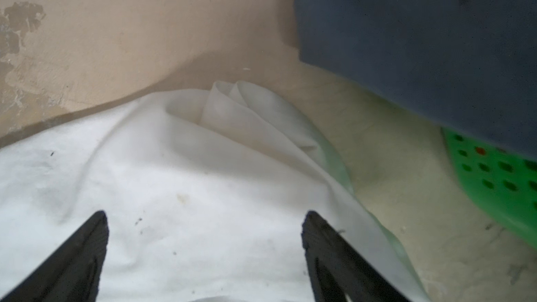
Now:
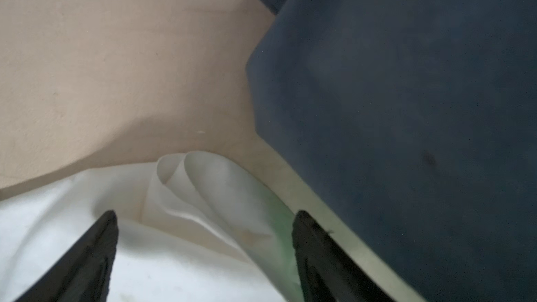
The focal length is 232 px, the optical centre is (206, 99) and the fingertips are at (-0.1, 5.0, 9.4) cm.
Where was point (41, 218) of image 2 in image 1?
[110, 133]
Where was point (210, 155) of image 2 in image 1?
[256, 86]
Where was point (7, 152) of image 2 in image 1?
[79, 82]
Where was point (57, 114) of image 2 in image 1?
[122, 51]
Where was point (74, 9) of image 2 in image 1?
out of view
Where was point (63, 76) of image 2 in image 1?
[129, 18]
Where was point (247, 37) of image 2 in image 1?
out of view
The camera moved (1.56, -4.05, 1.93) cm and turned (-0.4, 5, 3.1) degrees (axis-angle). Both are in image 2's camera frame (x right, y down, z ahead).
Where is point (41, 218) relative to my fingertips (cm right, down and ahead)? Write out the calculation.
Same point in image 1: (110, 133)
Lens distortion: small
With the camera's turn undone = (110, 133) rotated by (0.4, -5, -3.1) degrees = (88, 139)
Disparity in y = 139 - 218 = -79 px
Pixels from centre = 139 - 99 = 40 px
Depth = (focal length * move down - pixels from centre * move ahead) / disparity = (232 * (-4.05) - 40 * 1.93) / (-79) = (-939.6 - 77.2) / (-79) = -1016.8 / (-79) = 12.9 cm
Right of the camera ~ -9.2 cm
Down from the camera ~ 6.2 cm
Offset = (right, down, depth) - fingertips = (-9.2, 6.2, 12.9) - (-0.1, 5.0, 9.4) = (-9.1, 1.2, 3.5) cm
Between the fingers? no
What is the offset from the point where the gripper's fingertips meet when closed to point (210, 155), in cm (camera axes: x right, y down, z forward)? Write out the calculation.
Same point in image 1: (256, 86)
Lens distortion: small
With the camera's turn undone = (256, 86) rotated by (0.4, -5, -3.1) degrees = (234, 82)
Disparity in y = 82 - 155 = -73 px
Pixels from centre = 82 - 99 = -17 px
Depth = (focal length * move down - pixels from centre * move ahead) / disparity = (232 * (-4.05) - (-17) * 1.93) / (-73) = (-939.6 - (-32.81)) / (-73) = -906.79 / (-73) = 12.4 cm
Right of the camera ~ 0.2 cm
Down from the camera ~ 2.8 cm
Offset = (right, down, depth) - fingertips = (0.2, 2.8, 12.4) - (-0.1, 5.0, 9.4) = (0.3, -2.2, 3.0) cm
Between the fingers? no
